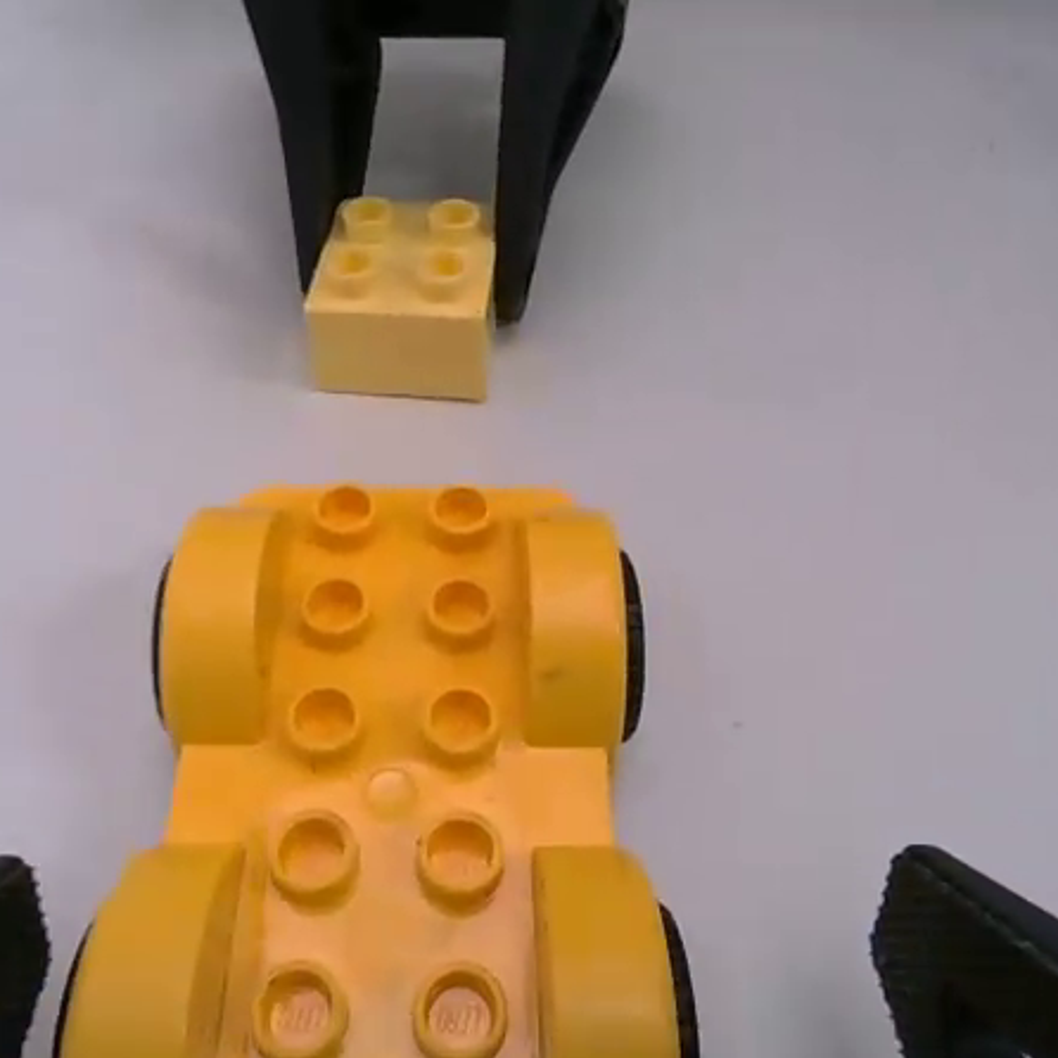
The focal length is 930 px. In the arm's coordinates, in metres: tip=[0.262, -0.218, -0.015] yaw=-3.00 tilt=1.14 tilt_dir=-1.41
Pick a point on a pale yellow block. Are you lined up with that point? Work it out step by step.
Pale yellow block: at (399, 297)
Going straight down, the gripper lands at: (465, 919)
Offset right in the picture ≈ -0.010 m
Offset up in the picture ≈ 0.105 m
Picture right, in the arm's axes = (cos(yaw), sin(yaw)) = (cos(-3.00), sin(-3.00)) = (-0.990, -0.141)
Picture up, in the arm's axes = (-sin(yaw), cos(yaw)) = (0.141, -0.990)
Move = offset right × picture right + offset up × picture up = -0.010 × (-0.990, -0.141) + 0.105 × (0.141, -0.990) = (0.025, -0.103) m
Goal = tip + move = (0.262, -0.218) + (0.025, -0.103) = (0.287, -0.321) m
Distance to move = √(0.025² + (-0.103)²) = 0.106 m
Lined up (within 0.02 m)? 0.106 ≥ 0.02, so no
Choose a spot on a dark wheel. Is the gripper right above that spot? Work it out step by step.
Dark wheel: at (636, 665)
Going straight down, the gripper lands at: (465, 919)
Offset right in the picture ≈ 0.022 m
Offset up in the picture ≈ 0.033 m
Picture right, in the arm's axes = (cos(yaw), sin(yaw)) = (cos(-3.00), sin(-3.00)) = (-0.990, -0.141)
Picture up, in the arm's axes = (-sin(yaw), cos(yaw)) = (0.141, -0.990)
Move = offset right × picture right + offset up × picture up = 0.022 × (-0.990, -0.141) + 0.033 × (0.141, -0.990) = (-0.017, -0.036) m
Goal = tip + move = (0.262, -0.218) + (-0.017, -0.036) = (0.245, -0.254) m
Distance to move = √((-0.017)² + (-0.036)²) = 0.040 m
Lined up (within 0.02 m)? 0.040 ≥ 0.02, so no
